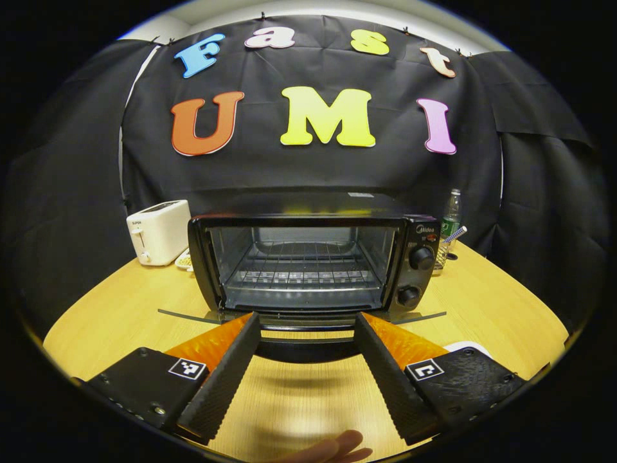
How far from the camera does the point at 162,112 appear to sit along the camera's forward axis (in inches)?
20.42

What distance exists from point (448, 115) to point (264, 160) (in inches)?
29.80

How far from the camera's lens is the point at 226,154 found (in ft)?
1.985

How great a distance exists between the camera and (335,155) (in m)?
0.614

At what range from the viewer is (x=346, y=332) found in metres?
0.253

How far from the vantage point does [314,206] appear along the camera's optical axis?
0.867 ft

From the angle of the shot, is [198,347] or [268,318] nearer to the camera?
[198,347]

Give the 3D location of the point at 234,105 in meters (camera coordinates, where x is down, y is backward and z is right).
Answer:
(-0.503, -0.556, -0.261)

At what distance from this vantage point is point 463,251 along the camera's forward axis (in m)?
0.487

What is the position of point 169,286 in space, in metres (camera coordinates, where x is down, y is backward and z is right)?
(0.129, -0.346, -0.292)

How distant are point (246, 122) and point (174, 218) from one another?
0.422m

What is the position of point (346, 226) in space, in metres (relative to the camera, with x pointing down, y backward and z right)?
(-0.006, -0.215, 0.041)

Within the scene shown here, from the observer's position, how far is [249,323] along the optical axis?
12.7cm

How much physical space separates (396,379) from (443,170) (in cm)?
80.8

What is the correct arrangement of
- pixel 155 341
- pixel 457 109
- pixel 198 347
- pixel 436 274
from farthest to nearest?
pixel 457 109 → pixel 436 274 → pixel 155 341 → pixel 198 347

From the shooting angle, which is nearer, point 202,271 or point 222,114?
point 202,271

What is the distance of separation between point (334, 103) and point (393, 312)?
0.703m

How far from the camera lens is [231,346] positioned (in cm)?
9.2

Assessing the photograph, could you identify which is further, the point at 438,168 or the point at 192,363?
the point at 438,168

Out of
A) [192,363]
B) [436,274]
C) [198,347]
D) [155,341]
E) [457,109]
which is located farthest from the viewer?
[457,109]

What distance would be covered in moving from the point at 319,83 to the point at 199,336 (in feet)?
2.699

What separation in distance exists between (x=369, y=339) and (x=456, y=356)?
0.193ft

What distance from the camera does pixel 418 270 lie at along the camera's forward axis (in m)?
0.236
